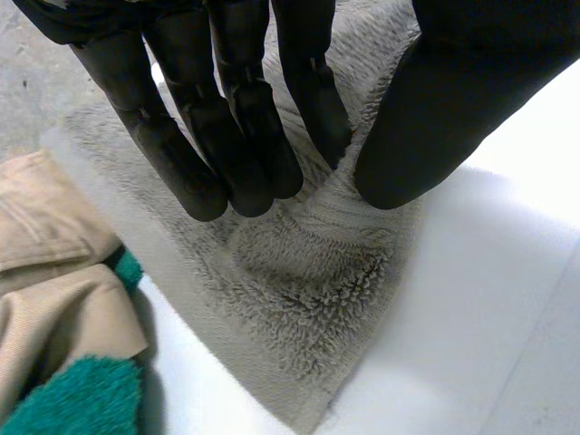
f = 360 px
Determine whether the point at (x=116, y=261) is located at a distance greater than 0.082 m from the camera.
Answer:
Yes.
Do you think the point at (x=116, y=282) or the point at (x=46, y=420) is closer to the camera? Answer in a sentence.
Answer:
The point at (x=46, y=420) is nearer the lens.
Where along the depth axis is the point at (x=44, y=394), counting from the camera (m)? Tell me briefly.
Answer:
Depth: 0.124 m.
